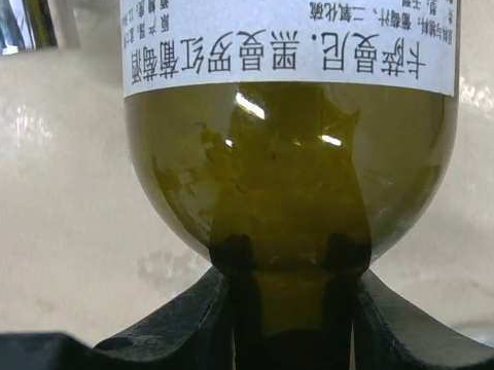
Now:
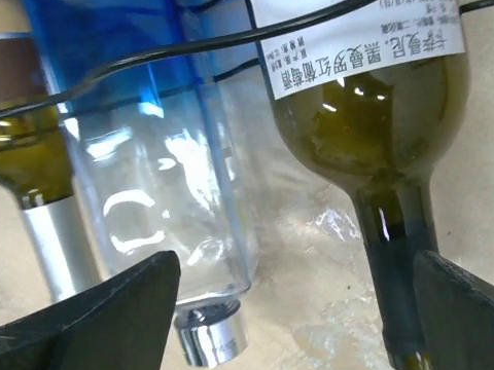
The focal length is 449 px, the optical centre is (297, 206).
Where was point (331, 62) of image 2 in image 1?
moved
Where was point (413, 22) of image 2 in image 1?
moved
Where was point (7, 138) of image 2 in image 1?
out of view
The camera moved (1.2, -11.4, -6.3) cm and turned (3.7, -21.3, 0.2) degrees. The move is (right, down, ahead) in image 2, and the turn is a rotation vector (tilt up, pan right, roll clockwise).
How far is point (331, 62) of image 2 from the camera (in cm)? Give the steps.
In image 1: it moved, so can't triangulate
Depth by eye ≈ 13.7 cm
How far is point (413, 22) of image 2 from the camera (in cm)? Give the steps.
In image 1: it moved, so can't triangulate
Depth by eye ≈ 13.4 cm
